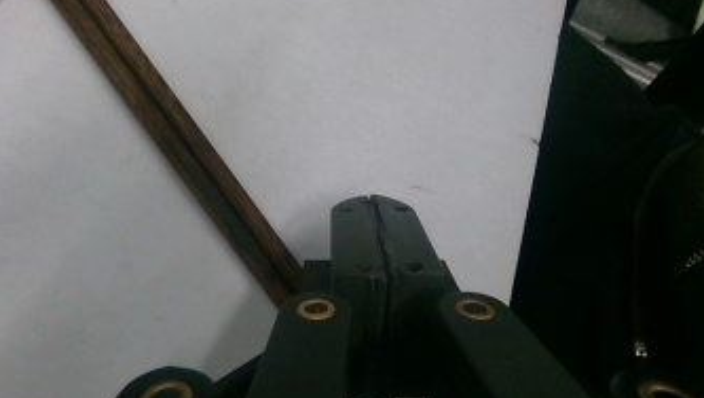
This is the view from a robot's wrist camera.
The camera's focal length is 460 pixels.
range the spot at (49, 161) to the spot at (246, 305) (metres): 0.056
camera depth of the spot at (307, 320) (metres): 0.066
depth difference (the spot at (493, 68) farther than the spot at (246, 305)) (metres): 0.052
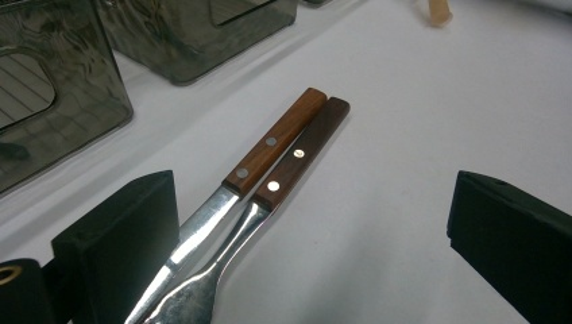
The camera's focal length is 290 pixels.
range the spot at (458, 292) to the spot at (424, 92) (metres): 0.156
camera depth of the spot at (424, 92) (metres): 0.230
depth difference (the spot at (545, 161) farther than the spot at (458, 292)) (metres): 0.062
